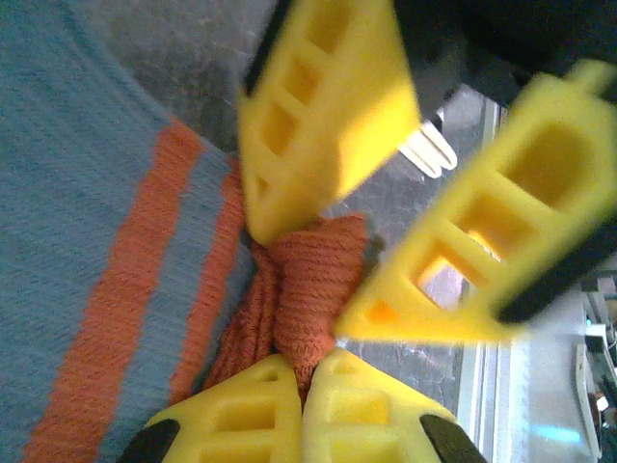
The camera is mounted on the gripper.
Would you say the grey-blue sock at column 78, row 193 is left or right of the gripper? left
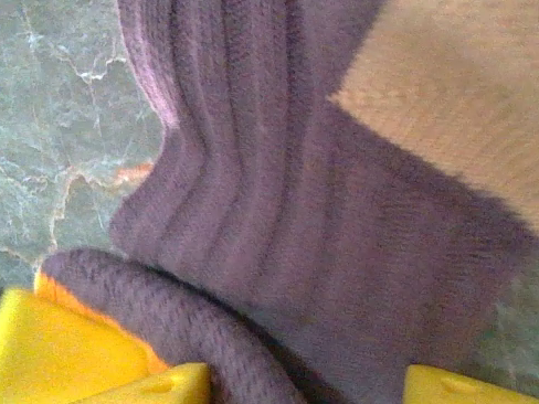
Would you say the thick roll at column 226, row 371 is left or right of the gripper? left
